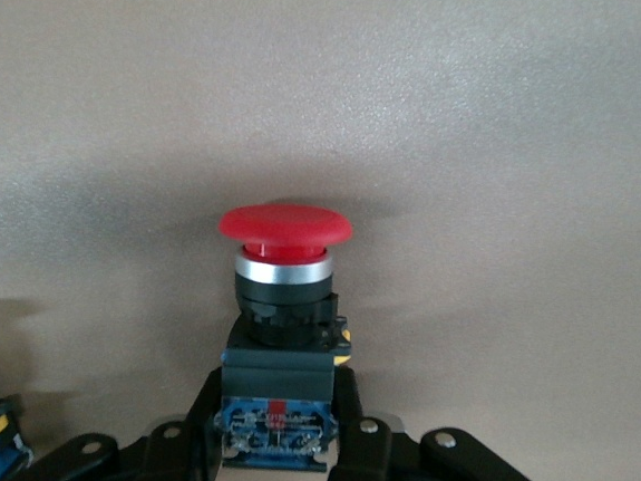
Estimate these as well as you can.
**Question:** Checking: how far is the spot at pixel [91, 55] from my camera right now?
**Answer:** 13.3 centimeters

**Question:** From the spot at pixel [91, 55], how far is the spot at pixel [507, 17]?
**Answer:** 13.1 centimeters

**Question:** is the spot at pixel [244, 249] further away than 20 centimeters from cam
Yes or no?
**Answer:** No

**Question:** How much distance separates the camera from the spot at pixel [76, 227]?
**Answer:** 14.3 centimeters

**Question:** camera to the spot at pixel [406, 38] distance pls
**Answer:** 13.5 centimeters

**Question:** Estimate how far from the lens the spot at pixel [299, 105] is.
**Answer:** 13.8 centimeters

